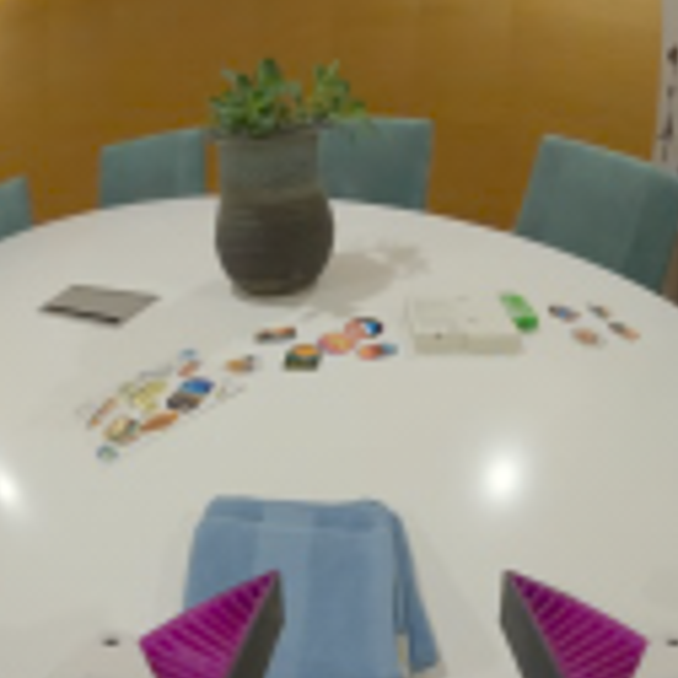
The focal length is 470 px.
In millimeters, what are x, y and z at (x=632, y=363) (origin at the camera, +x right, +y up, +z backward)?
(429, -24, -598)

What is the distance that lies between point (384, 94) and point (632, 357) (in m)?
2.478

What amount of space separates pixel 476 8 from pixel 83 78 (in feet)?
8.323

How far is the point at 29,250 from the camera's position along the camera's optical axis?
130.1cm

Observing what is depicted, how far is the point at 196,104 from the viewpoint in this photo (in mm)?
2775

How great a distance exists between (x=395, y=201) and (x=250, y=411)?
4.001 ft

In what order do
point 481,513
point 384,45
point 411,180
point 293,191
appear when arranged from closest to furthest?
point 481,513, point 293,191, point 411,180, point 384,45

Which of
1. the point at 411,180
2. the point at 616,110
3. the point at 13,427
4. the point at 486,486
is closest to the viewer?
the point at 486,486

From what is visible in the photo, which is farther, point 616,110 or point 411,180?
point 616,110

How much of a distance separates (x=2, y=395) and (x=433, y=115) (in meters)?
2.598

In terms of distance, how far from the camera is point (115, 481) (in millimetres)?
456

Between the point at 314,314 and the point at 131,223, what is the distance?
920mm

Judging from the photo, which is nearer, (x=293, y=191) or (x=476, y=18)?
(x=293, y=191)

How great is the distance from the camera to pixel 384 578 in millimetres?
325

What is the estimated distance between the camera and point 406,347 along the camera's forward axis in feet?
2.127

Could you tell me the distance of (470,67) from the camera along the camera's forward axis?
2.282m

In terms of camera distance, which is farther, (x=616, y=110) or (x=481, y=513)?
(x=616, y=110)

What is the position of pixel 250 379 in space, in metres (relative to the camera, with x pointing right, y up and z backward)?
(-0.115, -0.050, -0.600)

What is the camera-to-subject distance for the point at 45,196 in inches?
111.82

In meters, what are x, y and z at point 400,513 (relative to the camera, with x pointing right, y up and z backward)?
(0.055, -0.159, -0.409)

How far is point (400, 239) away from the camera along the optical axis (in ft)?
3.373

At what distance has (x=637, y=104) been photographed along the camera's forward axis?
1.900 metres

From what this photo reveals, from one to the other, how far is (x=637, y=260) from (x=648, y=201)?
17.6 cm
